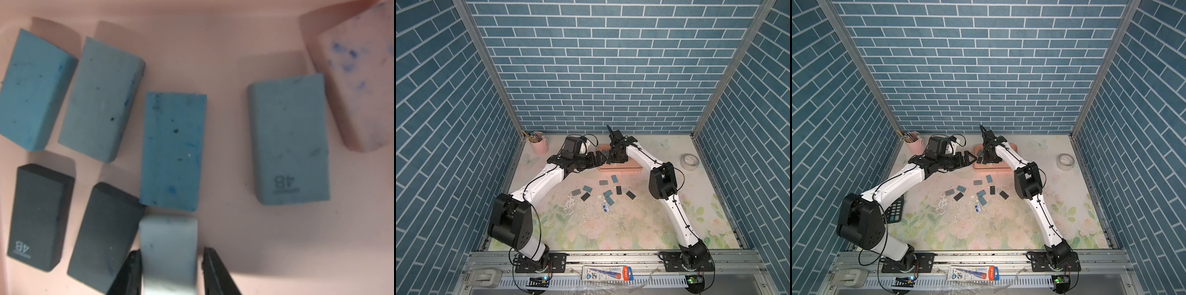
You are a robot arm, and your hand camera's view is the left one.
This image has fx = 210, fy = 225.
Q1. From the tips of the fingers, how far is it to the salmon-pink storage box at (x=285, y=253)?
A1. About 54 mm from the salmon-pink storage box at (x=285, y=253).

